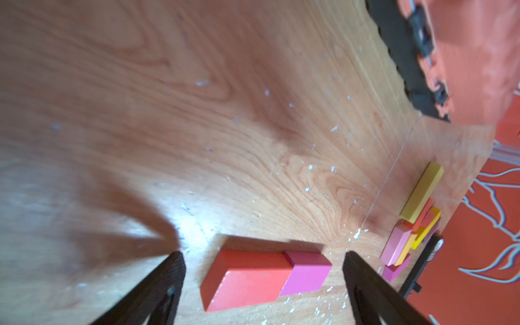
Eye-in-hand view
Q: Does the red block at pixel (x=246, y=278) measure less than 0.07 m from side to side? (yes/no)
A: yes
Q: Between the magenta rectangular block at pixel (x=399, y=235) and the red block at pixel (x=246, y=278), which is further from where the shot was taken?
A: the magenta rectangular block
Q: How long does the red block at pixel (x=246, y=278) measure from end to end?
A: 0.065 m
Q: the depth at the yellow block at pixel (x=434, y=172)?
A: 0.265 m
